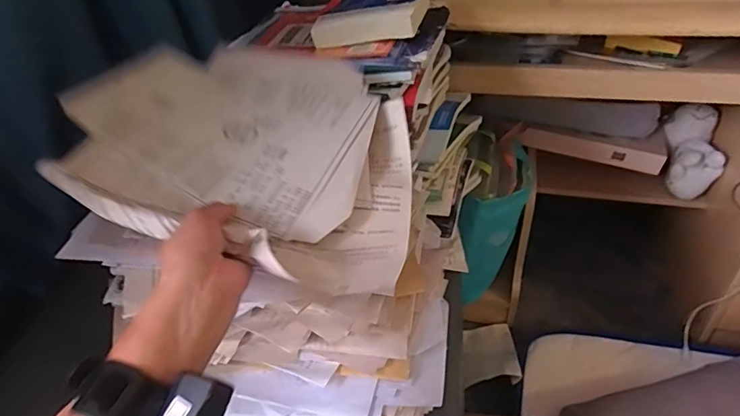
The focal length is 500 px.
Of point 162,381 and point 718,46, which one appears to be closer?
point 162,381

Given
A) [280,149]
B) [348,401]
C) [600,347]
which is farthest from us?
[600,347]

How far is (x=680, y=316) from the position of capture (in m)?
1.085

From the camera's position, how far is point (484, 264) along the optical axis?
1.005m

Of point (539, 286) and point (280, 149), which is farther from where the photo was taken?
point (539, 286)

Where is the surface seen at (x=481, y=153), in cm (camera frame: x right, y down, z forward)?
(21.8, -10.7, 97.4)

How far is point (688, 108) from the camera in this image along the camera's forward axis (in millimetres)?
1027

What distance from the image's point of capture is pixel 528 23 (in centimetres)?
69.1

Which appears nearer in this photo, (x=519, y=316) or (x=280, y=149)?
(x=280, y=149)

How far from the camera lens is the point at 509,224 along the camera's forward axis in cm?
95.8

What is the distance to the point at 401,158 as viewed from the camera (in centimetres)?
49.7

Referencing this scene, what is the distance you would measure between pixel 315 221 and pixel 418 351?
0.704ft

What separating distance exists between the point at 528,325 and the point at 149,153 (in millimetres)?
939

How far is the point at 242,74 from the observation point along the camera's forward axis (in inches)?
21.81

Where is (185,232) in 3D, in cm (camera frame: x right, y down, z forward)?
(-14.3, 1.9, 38.6)

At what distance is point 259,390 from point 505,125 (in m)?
0.694

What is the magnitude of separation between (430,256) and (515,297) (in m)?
0.516

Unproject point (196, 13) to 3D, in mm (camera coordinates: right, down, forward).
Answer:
(-279, -313, 800)

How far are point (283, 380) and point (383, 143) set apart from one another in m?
0.288

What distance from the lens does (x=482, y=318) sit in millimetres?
1108

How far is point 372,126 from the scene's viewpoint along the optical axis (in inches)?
19.40

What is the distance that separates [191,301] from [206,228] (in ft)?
0.214

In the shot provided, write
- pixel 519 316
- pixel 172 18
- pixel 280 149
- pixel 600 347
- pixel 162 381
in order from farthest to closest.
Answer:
1. pixel 519 316
2. pixel 600 347
3. pixel 172 18
4. pixel 280 149
5. pixel 162 381
